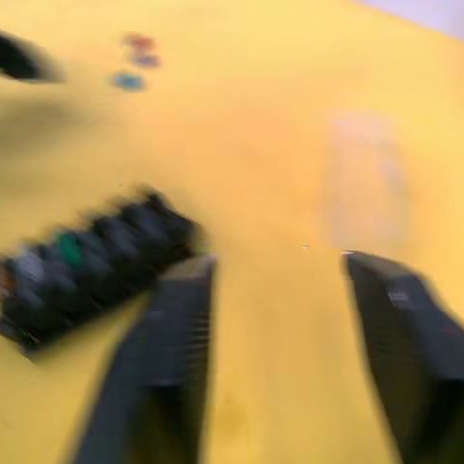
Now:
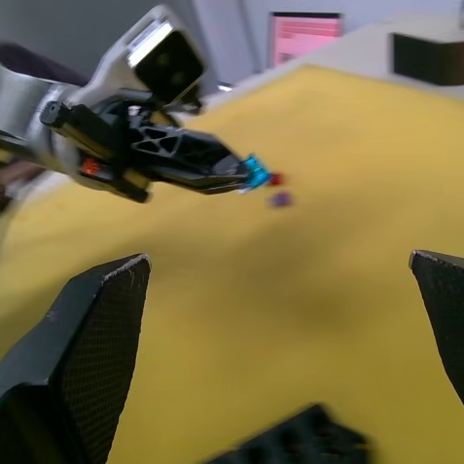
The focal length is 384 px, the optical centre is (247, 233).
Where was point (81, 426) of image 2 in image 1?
on the gripper
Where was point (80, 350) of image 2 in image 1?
on the gripper
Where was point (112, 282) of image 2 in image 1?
on the gripper
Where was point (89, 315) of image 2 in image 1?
on the gripper
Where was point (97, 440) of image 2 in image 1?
on the gripper
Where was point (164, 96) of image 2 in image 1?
out of view
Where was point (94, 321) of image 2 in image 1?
on the gripper
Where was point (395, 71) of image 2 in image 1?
out of view
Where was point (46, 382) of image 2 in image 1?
on the gripper
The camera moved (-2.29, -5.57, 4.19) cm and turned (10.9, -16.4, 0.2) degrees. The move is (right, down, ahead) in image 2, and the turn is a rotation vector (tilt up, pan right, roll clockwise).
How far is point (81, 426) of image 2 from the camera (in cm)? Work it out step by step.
In image 1: it moves with the camera, so can't triangulate
Estimated depth: about 6.1 cm
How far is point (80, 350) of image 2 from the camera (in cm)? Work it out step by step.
In image 1: it moves with the camera, so can't triangulate
Estimated depth: about 6.1 cm
